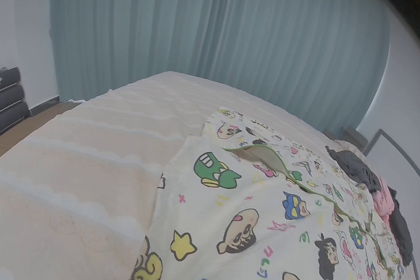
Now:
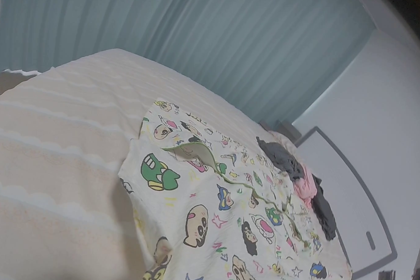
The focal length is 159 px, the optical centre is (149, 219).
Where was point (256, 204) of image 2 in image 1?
[340, 221]
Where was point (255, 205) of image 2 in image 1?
[340, 222]
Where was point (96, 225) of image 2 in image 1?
[154, 243]
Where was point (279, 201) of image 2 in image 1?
[362, 219]
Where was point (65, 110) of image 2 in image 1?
[124, 123]
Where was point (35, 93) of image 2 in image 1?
[94, 110]
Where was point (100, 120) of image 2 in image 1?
[160, 131]
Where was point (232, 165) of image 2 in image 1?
[308, 174]
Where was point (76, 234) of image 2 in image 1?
[128, 252]
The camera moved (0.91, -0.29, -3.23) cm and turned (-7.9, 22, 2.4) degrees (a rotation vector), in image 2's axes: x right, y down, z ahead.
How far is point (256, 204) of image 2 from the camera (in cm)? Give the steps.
Same point in image 1: (340, 221)
Lens distortion: too large to triangulate
Depth ~ 27.0 cm
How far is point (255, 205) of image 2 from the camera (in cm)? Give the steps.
Same point in image 1: (340, 222)
Lens distortion: too large to triangulate
Depth ~ 26.6 cm
